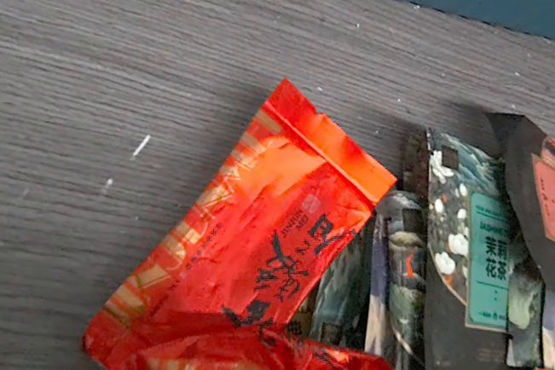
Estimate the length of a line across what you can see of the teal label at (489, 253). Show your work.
True size ≈ 5.0 cm
Opposite edges: (485, 329), (493, 195)
Apparent size = √((493 - 485)² + (329 - 195)²) = 134 px
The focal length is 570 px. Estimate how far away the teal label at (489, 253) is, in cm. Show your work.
Depth = focal length × true size / apparent size = 570 × 5.0 / 134 = 21.3 cm
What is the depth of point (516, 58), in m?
0.316
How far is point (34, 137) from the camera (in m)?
0.188
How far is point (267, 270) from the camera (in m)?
0.195
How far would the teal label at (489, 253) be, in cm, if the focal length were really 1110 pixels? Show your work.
Depth = focal length × true size / apparent size = 1110 × 5.0 / 134 = 41.4 cm
